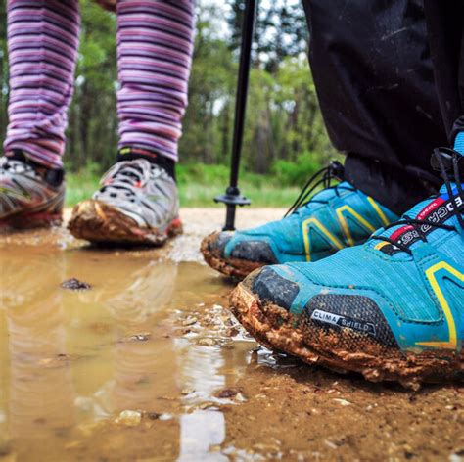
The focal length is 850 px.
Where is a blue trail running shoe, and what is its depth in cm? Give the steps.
Position in the image: (301, 228)
Edge pixels: (208, 263), (375, 201)
Size in the image = sqrt((375 - 208)**2 + (263 - 201)**2) = 178 px
Physical size ~ 18.9 cm
Distance from the camera = focal length * physical size / size in the image = 850 * 18.9 / 178 = 90.3 cm
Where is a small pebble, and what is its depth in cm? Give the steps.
Position in the image: (75, 285)
Edge pixels: (61, 283), (91, 287)
Size in the image = sqrt((91 - 61)**2 + (287 - 283)**2) = 30 px
Physical size ~ 3.2 cm
Distance from the camera = focal length * physical size / size in the image = 850 * 3.2 / 30 = 90.7 cm
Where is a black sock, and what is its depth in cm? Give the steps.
Position in the image: (149, 157)
Edge pixels: (119, 149), (174, 166)
Size in the image = sqrt((174 - 119)**2 + (166 - 149)**2) = 58 px
Physical size ~ 7.9 cm
Distance from the camera = focal length * physical size / size in the image = 850 * 7.9 / 58 = 115.8 cm
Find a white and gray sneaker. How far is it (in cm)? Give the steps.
Position in the image: (130, 207)
Edge pixels: (68, 226), (176, 192)
Size in the image = sqrt((176 - 68)**2 + (226 - 192)**2) = 113 px
Physical size ~ 14.6 cm
Distance from the camera = focal length * physical size / size in the image = 850 * 14.6 / 113 = 109.8 cm
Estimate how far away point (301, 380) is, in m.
0.676
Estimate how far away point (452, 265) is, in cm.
69.2
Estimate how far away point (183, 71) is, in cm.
117.3
